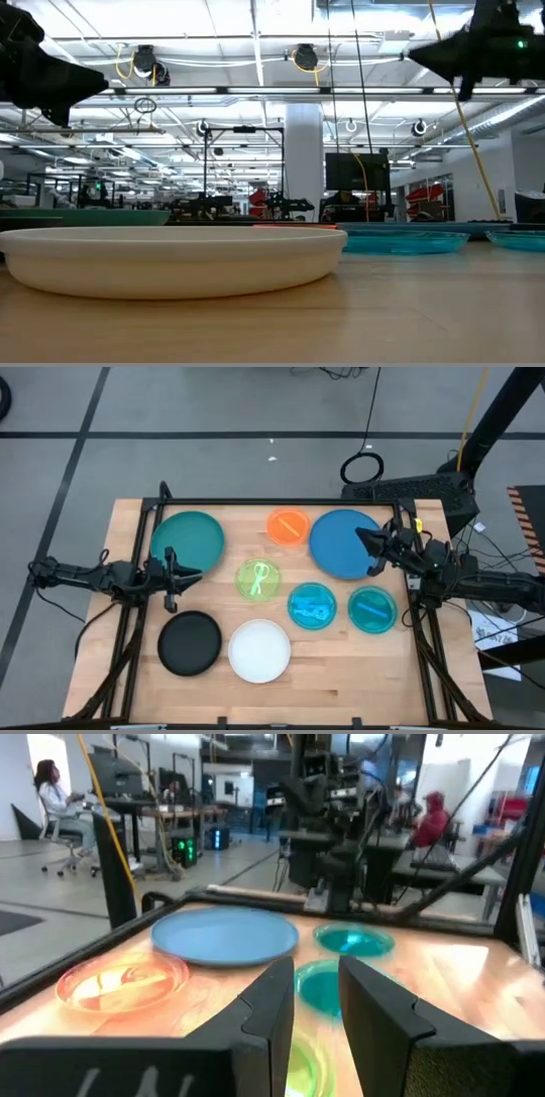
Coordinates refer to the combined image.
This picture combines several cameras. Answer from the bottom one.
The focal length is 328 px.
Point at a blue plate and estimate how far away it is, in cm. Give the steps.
Position in the image: (225, 936)
Edges: (150, 936), (298, 936)
Apparent size = 298 - 150 = 148 px
True size: about 25.6 cm
Distance from the camera = focal length * true size / apparent size = 328 * 25.6 / 148 = 56.7 cm
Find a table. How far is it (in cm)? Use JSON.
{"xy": [455, 971], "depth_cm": 56.1}
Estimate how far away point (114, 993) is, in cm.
41.4
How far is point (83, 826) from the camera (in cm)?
405.7
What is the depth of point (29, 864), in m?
4.36
